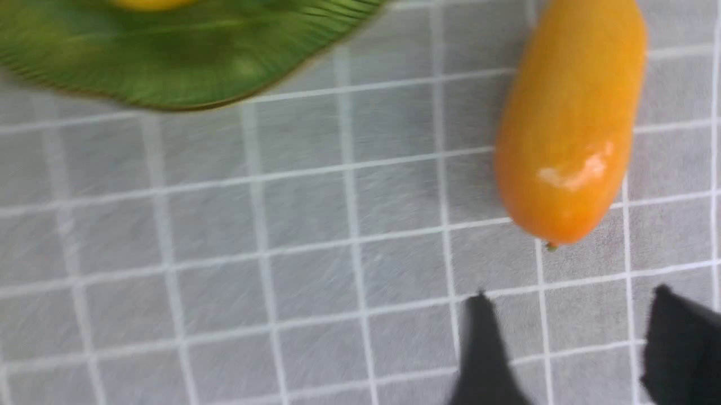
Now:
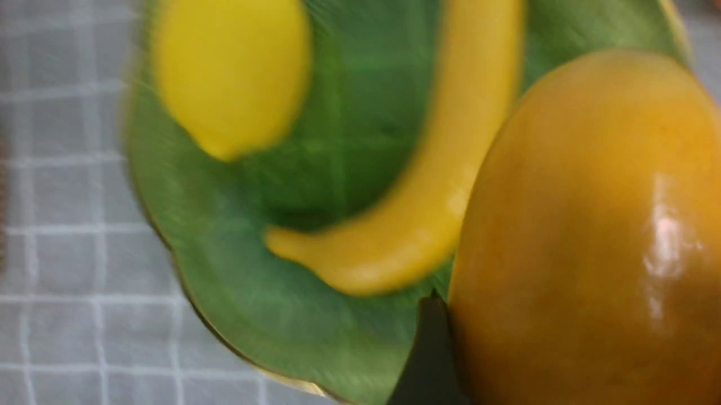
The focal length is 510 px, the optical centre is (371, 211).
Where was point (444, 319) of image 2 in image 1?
on the gripper
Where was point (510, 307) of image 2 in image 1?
moved
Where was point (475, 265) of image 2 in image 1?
moved
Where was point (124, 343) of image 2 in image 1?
out of view
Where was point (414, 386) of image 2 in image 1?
on the gripper
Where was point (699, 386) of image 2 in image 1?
on the gripper
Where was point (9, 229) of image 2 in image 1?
out of view
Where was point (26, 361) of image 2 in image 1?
out of view
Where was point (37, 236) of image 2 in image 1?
out of view
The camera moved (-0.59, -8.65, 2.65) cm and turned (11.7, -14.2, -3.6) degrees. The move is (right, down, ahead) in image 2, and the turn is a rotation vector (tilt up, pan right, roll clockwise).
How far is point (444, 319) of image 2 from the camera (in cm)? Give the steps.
Same point in image 1: it moves with the camera, so can't triangulate
Depth ≈ 10.0 cm
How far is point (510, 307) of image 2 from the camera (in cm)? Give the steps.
Same point in image 1: it moved, so can't triangulate
Depth ≈ 9.0 cm
